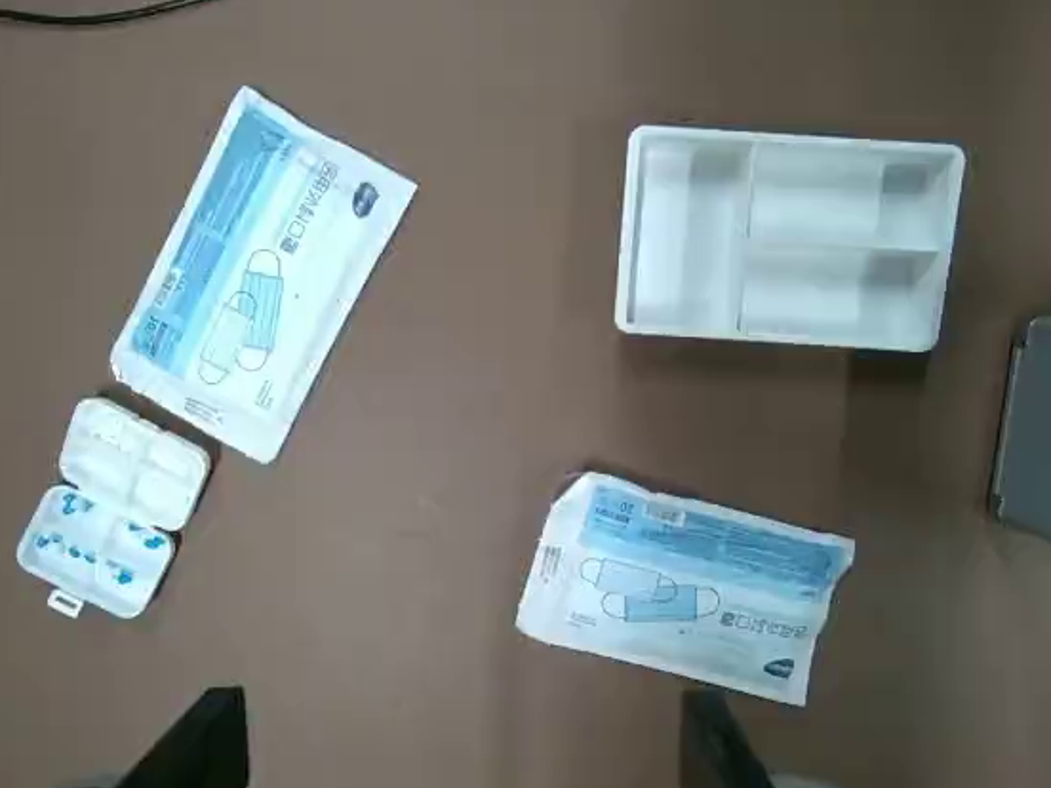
**If you measured the blue-white printed pack at pixel (290, 214) with a tape, what would you get along its longest side in mm? Number only.**
241

**The blue-white printed pack at pixel (290, 214): how wide in mm? Number only.**
145

**For this image, determine the depth of the blue-white printed pack at pixel (290, 214). Measure in mm. Number only.**
552

